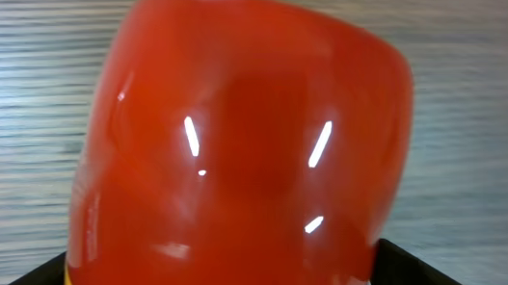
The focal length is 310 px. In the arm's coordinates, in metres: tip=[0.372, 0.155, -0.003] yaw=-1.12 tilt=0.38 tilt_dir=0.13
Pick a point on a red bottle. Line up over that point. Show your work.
Red bottle: at (242, 162)
Going straight down, the gripper lands at: (237, 253)
Offset right in the picture: about 0.001 m
Offset up in the picture: about 0.027 m
Picture right, in the arm's axes = (cos(yaw), sin(yaw)) = (cos(-1.12), sin(-1.12)) = (0.436, -0.900)
Picture up, in the arm's axes = (-sin(yaw), cos(yaw)) = (0.900, 0.436)
Move = offset right * picture right + offset up * picture up = 0.001 * (0.436, -0.900) + 0.027 * (0.900, 0.436) = (0.025, 0.011) m
Target = tip + move = (0.372, 0.155) + (0.025, 0.011) = (0.397, 0.166) m
Length of the move = sqrt(0.025^2 + 0.011^2) = 0.027 m
Already lined up (within 0.02 m)? 0.027 >= 0.02, so no
